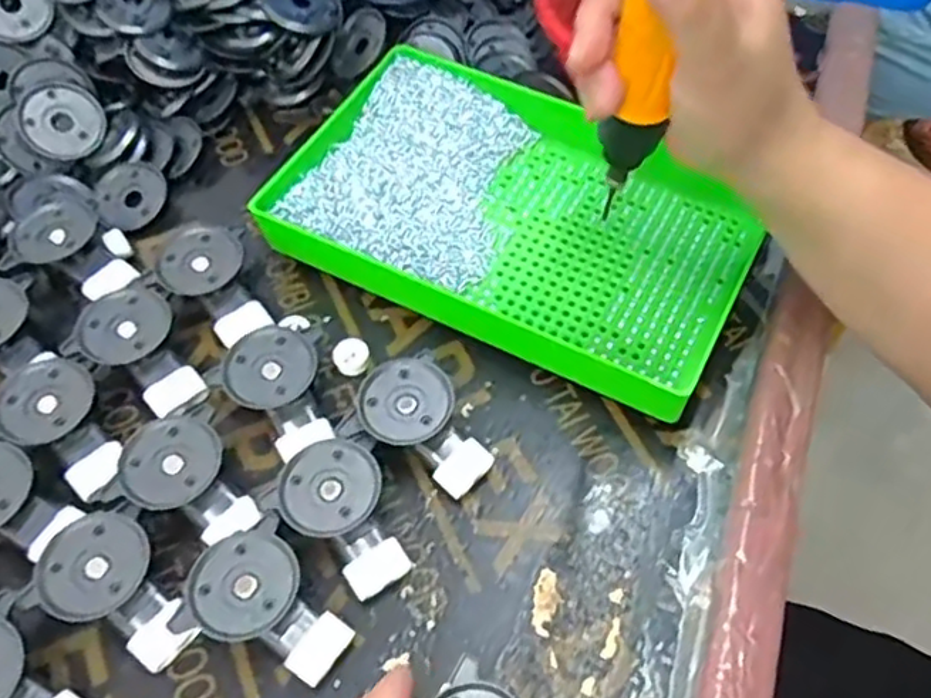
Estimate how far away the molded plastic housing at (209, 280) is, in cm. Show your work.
Endpoints: (180, 229), (239, 340)
Physical size ≈ 6.6 cm
Size in the image = √((239 − 180)² + (340 − 229)²) = 126 px
Focal length ≈ 800 px
Distance = focal length × physical size / size in the image = 800 × 6.6 / 126 = 41.9 cm
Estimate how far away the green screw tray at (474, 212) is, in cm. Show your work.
Endpoints: (313, 133), (728, 316)
Physical size ≈ 24.9 cm
Size in the image = √((728 − 313)² + (316 − 133)²) = 454 px
Distance = focal length × physical size / size in the image = 800 × 24.9 / 454 = 43.9 cm
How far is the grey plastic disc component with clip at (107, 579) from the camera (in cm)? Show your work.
Endpoints: (5, 528), (197, 637)
Physical size ≈ 9.3 cm
Size in the image = √((197 − 5)² + (637 − 528)²) = 221 px
Distance = focal length × physical size / size in the image = 800 × 9.3 / 221 = 33.7 cm
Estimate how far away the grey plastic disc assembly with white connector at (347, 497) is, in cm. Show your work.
Endpoints: (294, 450), (408, 572)
Physical size ≈ 7.5 cm
Size in the image = √((408 − 294)² + (572 − 450)²) = 167 px
Distance = focal length × physical size / size in the image = 800 × 7.5 / 167 = 35.9 cm
